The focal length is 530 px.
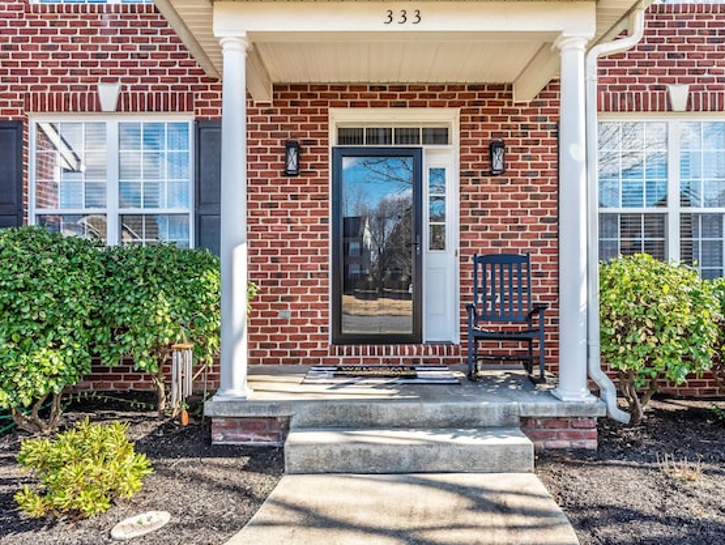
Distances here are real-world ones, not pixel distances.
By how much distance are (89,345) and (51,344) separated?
0.50 meters

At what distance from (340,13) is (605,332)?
9.33ft

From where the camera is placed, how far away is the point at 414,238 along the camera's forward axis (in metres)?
4.92

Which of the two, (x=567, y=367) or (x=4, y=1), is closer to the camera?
(x=567, y=367)

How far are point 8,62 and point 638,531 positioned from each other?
5.94 metres

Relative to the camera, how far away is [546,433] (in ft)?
11.2

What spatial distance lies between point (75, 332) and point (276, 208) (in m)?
1.98

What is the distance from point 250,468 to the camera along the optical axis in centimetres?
313

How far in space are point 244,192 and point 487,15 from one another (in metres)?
1.98

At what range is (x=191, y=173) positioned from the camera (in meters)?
4.88

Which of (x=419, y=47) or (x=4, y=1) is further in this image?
(x=4, y=1)

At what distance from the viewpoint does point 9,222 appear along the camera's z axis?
479 centimetres

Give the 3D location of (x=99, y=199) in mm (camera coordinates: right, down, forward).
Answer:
(-2444, -681, 4937)

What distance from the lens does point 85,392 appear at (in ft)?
15.4

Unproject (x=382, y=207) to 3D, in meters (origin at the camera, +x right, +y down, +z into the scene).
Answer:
(0.19, -0.61, 4.94)

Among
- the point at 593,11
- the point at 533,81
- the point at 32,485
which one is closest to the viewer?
the point at 32,485

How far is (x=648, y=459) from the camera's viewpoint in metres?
3.27

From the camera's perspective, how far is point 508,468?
10.0 feet

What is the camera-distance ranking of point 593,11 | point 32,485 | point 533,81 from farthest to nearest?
point 533,81 → point 593,11 → point 32,485

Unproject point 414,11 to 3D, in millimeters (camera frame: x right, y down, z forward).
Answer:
(341, -1699, 3428)

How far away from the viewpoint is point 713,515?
8.35 ft

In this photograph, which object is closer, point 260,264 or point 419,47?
point 419,47

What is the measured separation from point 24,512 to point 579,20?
13.9 ft
